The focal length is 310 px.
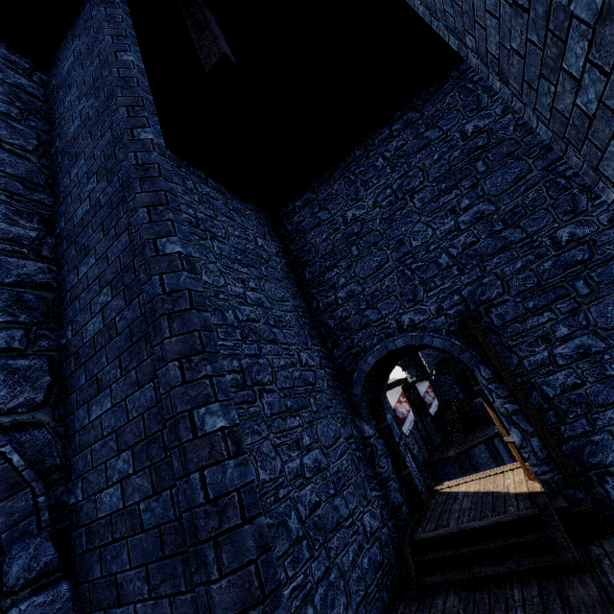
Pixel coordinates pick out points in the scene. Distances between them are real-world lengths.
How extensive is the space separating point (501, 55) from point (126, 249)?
3.75 meters

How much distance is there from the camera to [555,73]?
2.18 meters

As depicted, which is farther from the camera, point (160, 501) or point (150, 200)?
point (150, 200)

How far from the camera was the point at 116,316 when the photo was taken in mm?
2725

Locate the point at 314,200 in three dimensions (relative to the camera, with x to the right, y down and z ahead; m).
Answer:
(0.23, -3.36, 9.64)

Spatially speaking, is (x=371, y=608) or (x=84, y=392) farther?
(x=371, y=608)

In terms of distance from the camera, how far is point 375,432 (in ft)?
25.7

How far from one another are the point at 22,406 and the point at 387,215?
315 inches

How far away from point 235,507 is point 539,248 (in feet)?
24.1

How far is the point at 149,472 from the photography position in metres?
2.16

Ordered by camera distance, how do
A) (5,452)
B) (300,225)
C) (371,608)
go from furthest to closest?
1. (300,225)
2. (371,608)
3. (5,452)

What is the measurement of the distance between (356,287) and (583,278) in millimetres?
4701

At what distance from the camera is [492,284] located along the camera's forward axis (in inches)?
265

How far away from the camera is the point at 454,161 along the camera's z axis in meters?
7.59

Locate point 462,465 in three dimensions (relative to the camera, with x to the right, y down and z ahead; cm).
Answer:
(1290, 1314, 2541)

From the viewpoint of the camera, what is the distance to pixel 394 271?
7910 millimetres

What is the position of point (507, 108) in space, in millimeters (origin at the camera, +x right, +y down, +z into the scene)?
(4663, -4618, 7156)

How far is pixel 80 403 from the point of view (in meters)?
2.80

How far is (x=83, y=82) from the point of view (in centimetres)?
414

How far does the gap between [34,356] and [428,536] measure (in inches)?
269

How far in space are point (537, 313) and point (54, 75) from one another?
9615 millimetres

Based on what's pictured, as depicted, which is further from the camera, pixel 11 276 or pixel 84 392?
pixel 11 276

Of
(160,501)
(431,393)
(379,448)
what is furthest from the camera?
(431,393)
